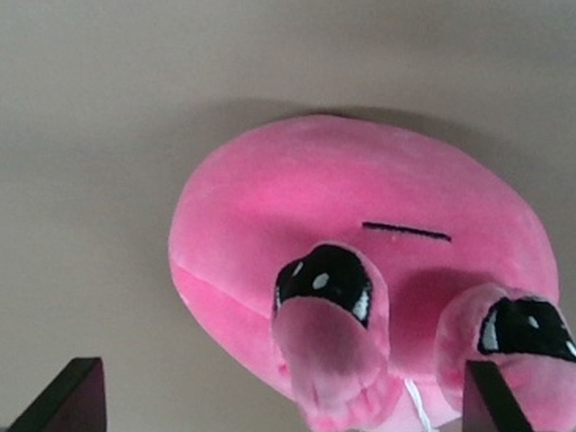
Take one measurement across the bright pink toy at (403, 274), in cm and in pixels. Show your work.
Real size ≈ 16.9 cm
Opposite edges: (175, 281), (555, 270)
Apparent size = √((555 - 175)² + (281 - 270)²) = 380 px
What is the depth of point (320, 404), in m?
0.19
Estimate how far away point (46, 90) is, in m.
0.34
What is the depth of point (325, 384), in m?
0.19
